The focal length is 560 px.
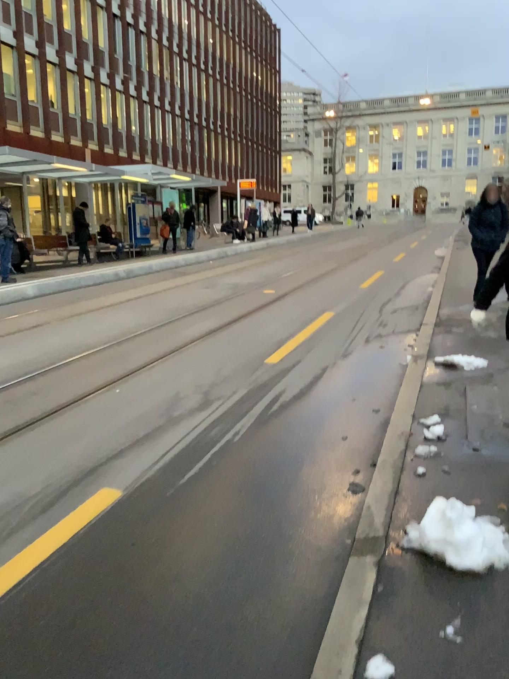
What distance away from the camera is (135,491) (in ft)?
10.6

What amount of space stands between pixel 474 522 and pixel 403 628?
25.2 inches

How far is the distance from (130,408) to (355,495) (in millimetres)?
2338

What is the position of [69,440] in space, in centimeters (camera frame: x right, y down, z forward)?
(-132, 77, 403)

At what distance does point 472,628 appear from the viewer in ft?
6.40

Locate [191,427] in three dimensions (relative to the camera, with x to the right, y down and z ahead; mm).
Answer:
(-469, 712, 4230)

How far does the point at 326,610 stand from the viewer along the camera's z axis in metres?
2.19

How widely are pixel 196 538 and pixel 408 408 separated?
210 centimetres

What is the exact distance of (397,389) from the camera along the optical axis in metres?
4.78

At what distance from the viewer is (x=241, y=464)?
3539 mm

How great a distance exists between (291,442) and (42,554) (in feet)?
5.75

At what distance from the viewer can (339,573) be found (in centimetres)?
240

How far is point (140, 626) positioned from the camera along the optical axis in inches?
84.7

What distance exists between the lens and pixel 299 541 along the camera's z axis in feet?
8.76

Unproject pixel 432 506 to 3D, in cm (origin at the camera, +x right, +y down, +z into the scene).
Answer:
(79, 78, 251)

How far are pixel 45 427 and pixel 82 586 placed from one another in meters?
2.15

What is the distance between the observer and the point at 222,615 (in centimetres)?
219
